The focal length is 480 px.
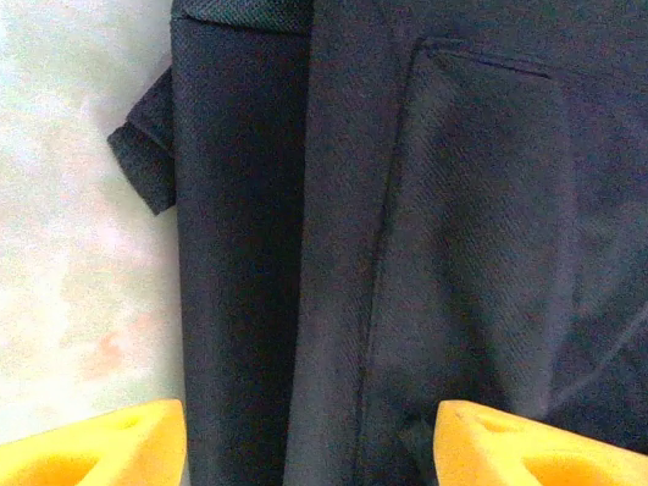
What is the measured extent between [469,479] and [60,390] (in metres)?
0.116

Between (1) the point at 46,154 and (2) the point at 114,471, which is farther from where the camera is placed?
(1) the point at 46,154

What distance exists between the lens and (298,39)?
0.137 metres

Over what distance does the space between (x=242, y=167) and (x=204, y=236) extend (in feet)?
0.073

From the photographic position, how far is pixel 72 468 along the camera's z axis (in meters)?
0.070

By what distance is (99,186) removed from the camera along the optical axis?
0.138 metres

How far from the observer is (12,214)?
12.3 centimetres

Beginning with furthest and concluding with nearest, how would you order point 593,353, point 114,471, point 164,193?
point 593,353 > point 164,193 > point 114,471

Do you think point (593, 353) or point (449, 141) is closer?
point (449, 141)

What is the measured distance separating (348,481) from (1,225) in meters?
0.120

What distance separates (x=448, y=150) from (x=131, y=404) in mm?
123

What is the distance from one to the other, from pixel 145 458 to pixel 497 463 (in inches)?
2.04

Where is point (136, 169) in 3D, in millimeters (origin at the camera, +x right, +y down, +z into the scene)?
(-55, -22, 138)

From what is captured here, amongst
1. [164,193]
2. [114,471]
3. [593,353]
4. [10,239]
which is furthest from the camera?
[593,353]

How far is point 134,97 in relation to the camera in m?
0.142

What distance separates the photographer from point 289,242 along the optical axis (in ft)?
0.479

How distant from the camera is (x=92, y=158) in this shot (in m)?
0.135

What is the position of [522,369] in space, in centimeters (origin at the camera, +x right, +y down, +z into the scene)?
(5.4, 3.4, 13.2)

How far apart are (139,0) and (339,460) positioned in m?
0.148

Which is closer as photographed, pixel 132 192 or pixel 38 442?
pixel 38 442

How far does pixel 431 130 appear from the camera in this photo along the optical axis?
12.7cm

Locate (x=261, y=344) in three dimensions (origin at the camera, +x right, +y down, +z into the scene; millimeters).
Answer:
(-19, 31, 147)

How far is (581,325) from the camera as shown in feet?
0.561
